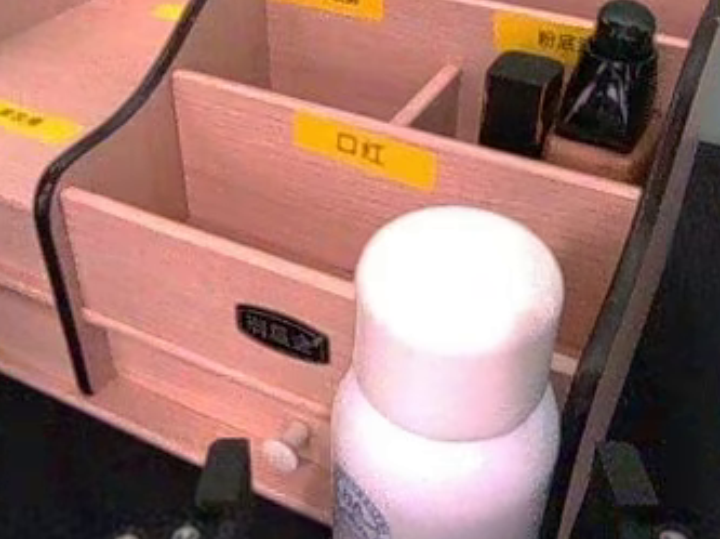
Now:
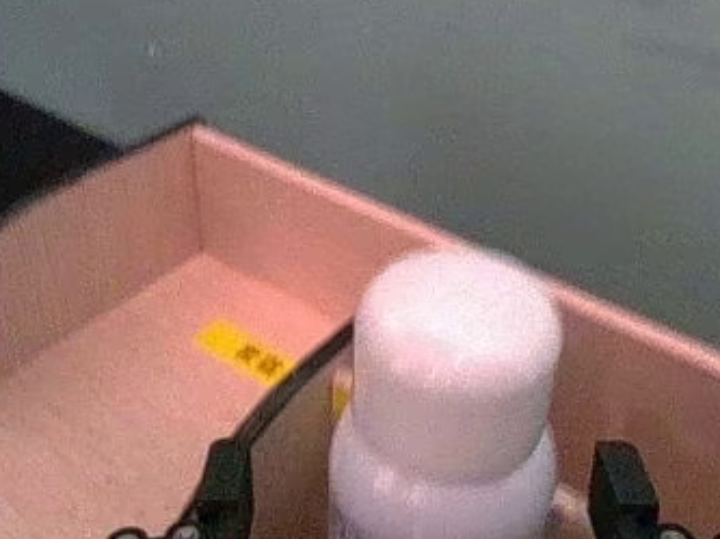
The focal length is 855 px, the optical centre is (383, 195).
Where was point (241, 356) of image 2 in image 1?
hidden
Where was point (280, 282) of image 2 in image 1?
out of view
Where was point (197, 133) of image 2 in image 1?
out of view
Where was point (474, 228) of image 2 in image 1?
out of view
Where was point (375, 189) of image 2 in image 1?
out of view
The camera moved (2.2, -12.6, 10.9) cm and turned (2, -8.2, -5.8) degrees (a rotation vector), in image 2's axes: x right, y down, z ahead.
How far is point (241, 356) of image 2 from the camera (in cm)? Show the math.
Match in image 1: hidden, so can't triangulate
Estimated depth ≈ 28.5 cm
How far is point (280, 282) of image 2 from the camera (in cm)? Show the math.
Match in image 1: out of view, so can't triangulate
Estimated depth ≈ 30.9 cm
